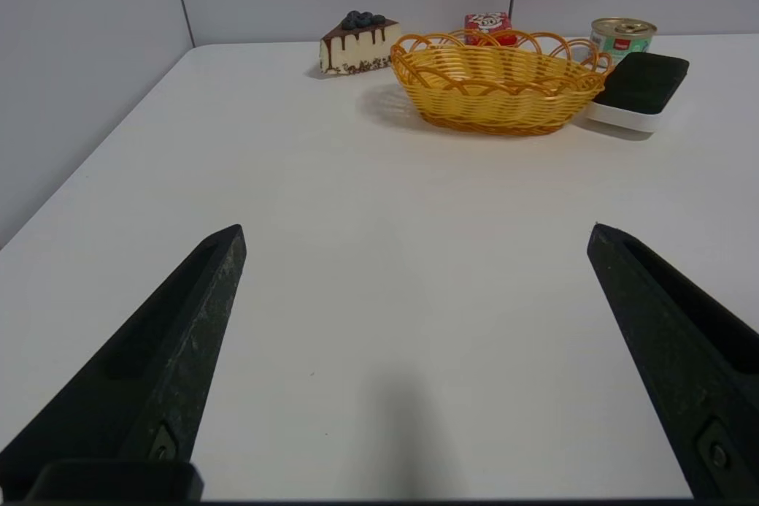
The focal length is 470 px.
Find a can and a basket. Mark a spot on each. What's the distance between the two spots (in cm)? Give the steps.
Can: pixel (622, 35), depth ≈ 48.4 cm
Basket: pixel (486, 87), depth ≈ 39.4 cm
Difference across the image ≈ 18.5 cm
Depth difference = 48.4 - 39.4 = 9.0 cm
Total distance = √(difference across the image² + depth difference²) = √(18.5² + 9.0²) = 20.6 cm
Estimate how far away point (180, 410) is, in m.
0.080
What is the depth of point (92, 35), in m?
0.408
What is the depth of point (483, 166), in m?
0.366
